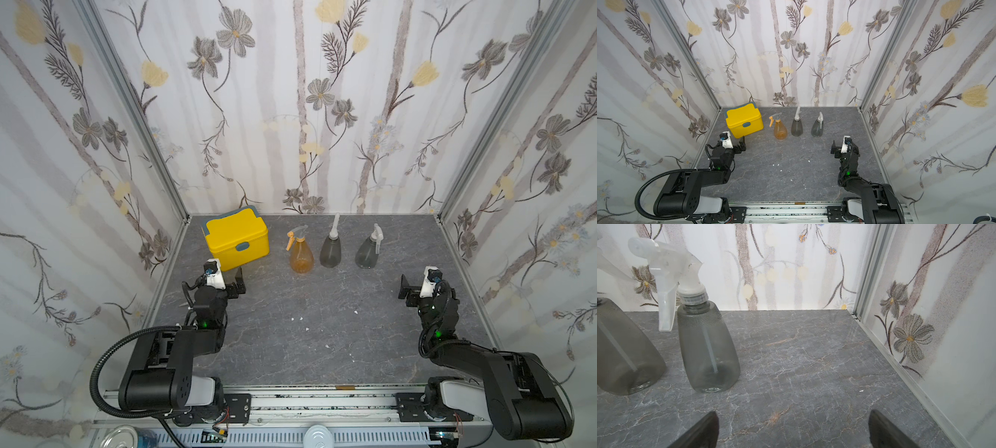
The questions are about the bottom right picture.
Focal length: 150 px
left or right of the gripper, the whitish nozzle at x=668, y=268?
Pretty sure it's left.

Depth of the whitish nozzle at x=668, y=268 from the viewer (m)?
Depth: 0.138 m.

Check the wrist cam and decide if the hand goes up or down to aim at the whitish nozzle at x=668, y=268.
Shift up.

